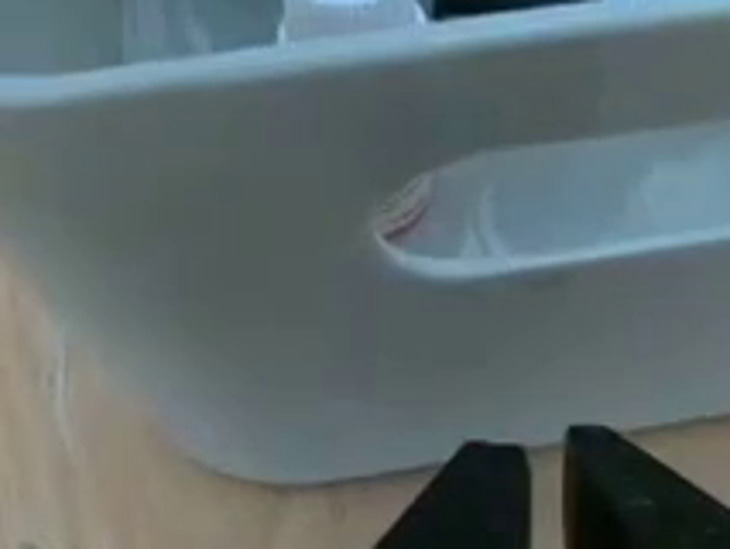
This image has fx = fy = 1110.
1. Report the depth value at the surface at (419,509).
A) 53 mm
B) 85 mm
B
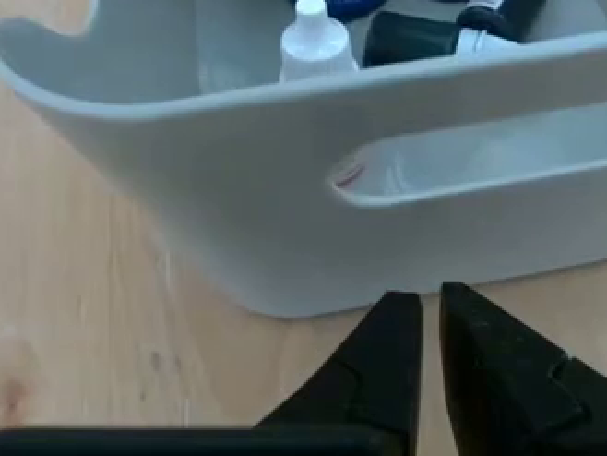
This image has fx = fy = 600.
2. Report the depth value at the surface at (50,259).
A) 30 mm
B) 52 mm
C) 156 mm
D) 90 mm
C
